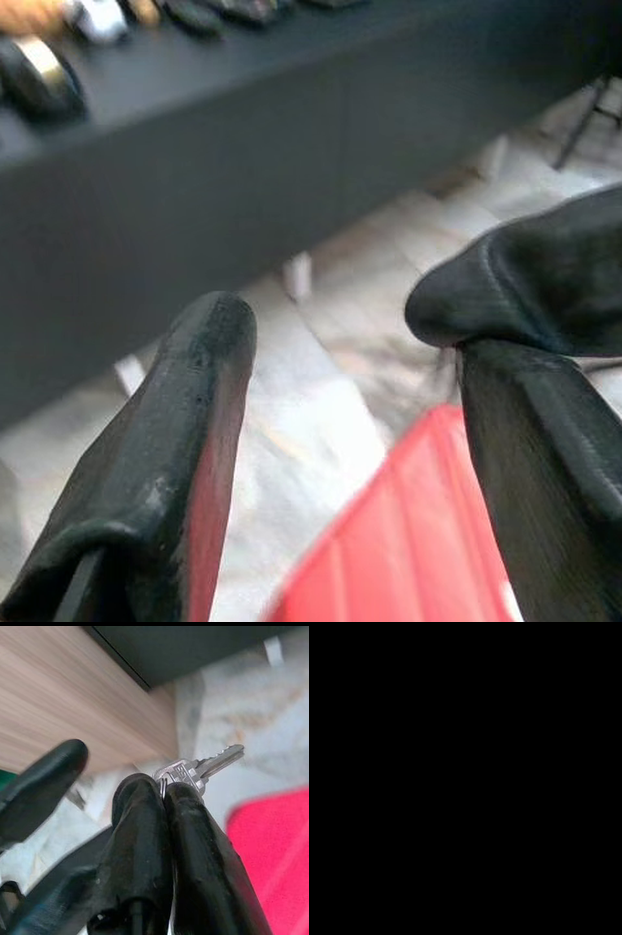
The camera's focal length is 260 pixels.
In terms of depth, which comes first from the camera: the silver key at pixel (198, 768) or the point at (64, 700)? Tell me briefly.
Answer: That's the silver key at pixel (198, 768).
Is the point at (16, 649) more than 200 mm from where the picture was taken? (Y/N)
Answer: Y.
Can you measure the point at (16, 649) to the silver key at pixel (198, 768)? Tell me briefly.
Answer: I get 473 mm.
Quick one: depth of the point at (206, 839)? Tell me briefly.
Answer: It's about 62 mm away.
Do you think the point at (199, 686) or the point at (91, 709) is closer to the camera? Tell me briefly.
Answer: The point at (91, 709).
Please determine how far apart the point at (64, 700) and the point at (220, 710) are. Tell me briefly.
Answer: It comes to 567 mm.
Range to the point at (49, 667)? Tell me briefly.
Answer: That's 504 mm.
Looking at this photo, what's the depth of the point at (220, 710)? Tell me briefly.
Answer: It's 929 mm away.
